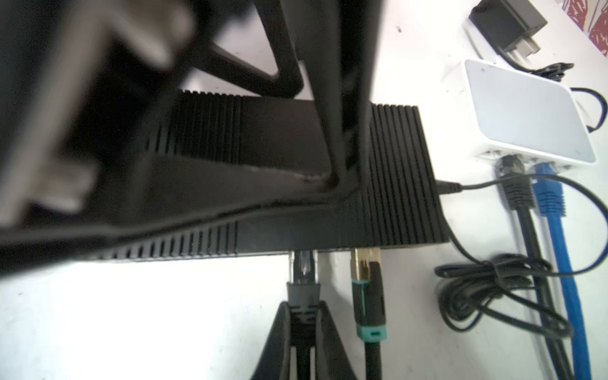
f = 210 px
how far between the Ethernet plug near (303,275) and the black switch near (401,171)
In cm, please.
6.3 cm
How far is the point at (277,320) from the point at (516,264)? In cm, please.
13.9 cm
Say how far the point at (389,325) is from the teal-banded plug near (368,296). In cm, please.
3.3 cm
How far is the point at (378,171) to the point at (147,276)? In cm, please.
11.3 cm
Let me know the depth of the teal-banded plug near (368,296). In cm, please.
9.2 cm
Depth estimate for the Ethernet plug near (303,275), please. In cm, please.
8.8 cm
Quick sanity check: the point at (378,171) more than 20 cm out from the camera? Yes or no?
no
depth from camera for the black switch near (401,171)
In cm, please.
10.1 cm
